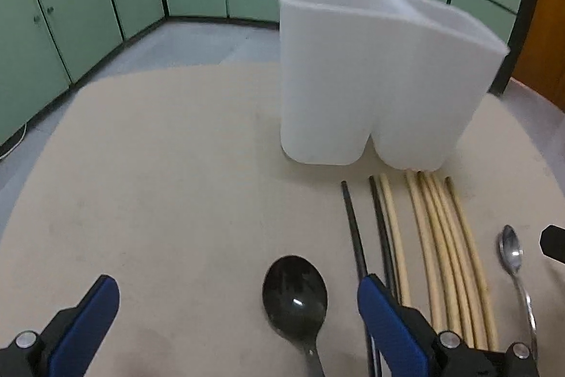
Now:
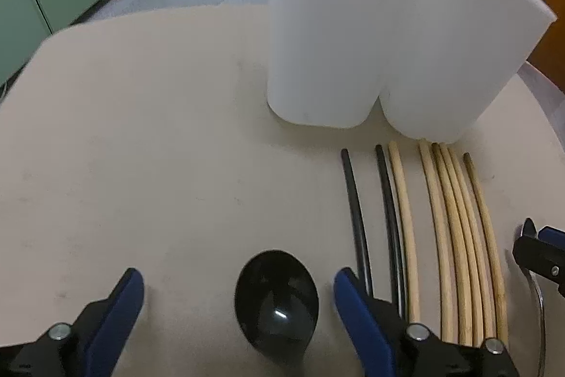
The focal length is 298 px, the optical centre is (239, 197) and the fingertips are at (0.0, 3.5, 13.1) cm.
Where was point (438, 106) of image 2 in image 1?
[417, 139]
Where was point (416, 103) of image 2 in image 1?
[400, 139]
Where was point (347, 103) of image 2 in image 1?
[344, 145]
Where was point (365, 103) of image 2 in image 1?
[359, 144]
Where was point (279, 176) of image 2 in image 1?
[292, 204]
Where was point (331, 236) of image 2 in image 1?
[334, 247]
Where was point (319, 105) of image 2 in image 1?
[323, 148]
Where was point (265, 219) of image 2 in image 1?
[282, 235]
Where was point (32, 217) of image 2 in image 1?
[81, 238]
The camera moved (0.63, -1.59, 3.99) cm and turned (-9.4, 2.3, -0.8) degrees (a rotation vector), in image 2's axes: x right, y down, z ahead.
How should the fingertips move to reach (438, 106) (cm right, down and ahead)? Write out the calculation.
In image 1: (417, 139)
Lens distortion: too large to triangulate
Depth ≈ 13.9 cm
Right of the camera ≈ 11.6 cm
Down from the camera ≈ -5.3 cm
Offset = (right, down, depth) − fingertips = (11.6, -5.3, 13.9) − (0.0, 3.5, 13.1) = (11.6, -8.8, 0.8) cm
Between the fingers? no
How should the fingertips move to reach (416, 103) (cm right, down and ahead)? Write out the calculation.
In image 1: (400, 139)
Lens distortion: too large to triangulate
Depth ≈ 14.5 cm
Right of the camera ≈ 10.4 cm
Down from the camera ≈ -5.5 cm
Offset = (right, down, depth) − fingertips = (10.4, -5.5, 14.5) − (0.0, 3.5, 13.1) = (10.4, -9.0, 1.4) cm
Between the fingers? no
